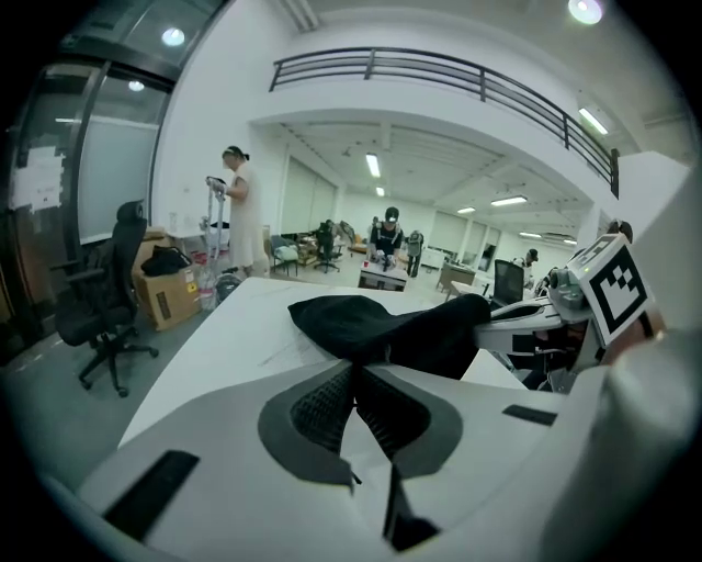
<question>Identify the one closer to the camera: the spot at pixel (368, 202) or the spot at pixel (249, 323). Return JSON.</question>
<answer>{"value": "spot at pixel (249, 323)"}</answer>
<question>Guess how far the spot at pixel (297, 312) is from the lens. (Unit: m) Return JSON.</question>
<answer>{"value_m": 0.4}</answer>
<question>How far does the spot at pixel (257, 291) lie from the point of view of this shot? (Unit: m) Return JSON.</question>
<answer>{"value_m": 0.5}</answer>
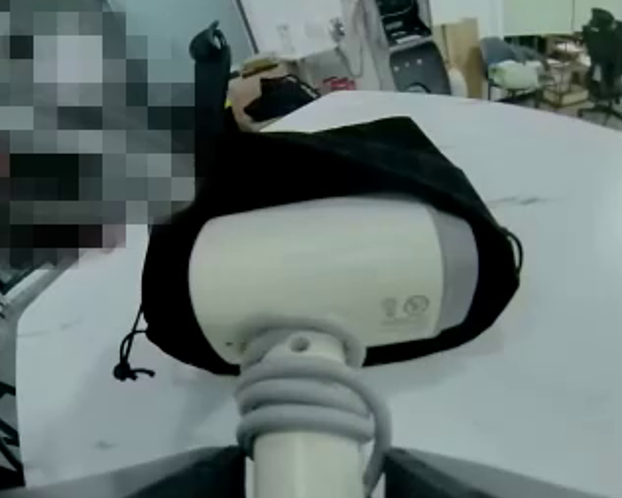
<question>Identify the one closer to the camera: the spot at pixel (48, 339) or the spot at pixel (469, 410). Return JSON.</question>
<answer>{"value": "spot at pixel (469, 410)"}</answer>
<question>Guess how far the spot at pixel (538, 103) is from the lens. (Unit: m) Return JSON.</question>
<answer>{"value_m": 2.5}</answer>
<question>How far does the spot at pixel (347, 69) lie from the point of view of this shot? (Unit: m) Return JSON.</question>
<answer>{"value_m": 2.0}</answer>
